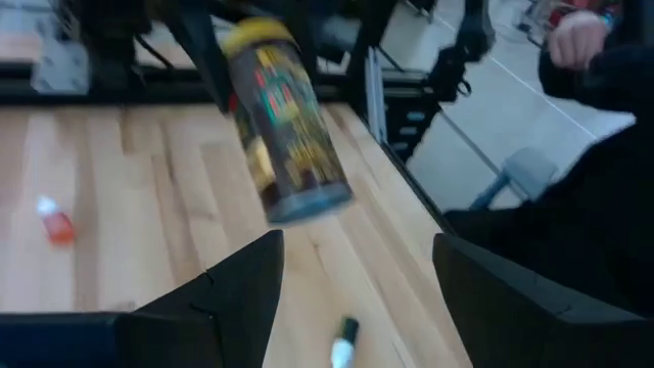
> how far between the surface at (268, 131) and the surface at (385, 18)
Roughly is fine.
42cm.
> Which object has the greater depth, the surface at (385, 18) or the surface at (444, 152)?
The surface at (444, 152).
> So which is further, the surface at (435, 143) or the surface at (284, 155)?
The surface at (435, 143).
